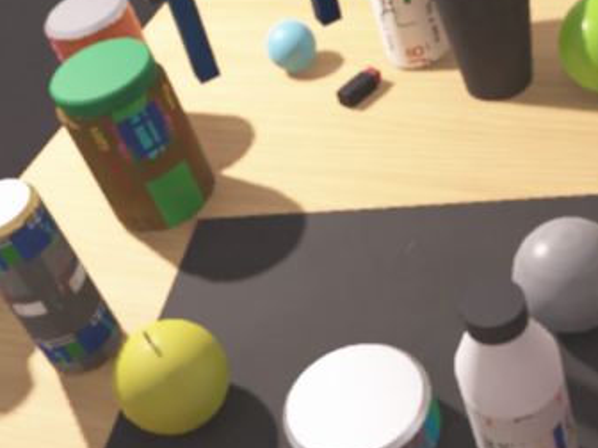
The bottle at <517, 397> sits 48 cm from the camera.
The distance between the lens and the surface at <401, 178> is 78 cm.
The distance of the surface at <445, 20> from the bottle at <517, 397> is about 36 cm.
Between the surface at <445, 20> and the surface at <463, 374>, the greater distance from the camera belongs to the surface at <445, 20>.
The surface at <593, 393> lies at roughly 59 cm from the camera.
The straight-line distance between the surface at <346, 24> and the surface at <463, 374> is 52 cm.
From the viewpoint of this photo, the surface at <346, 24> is 95 cm away.
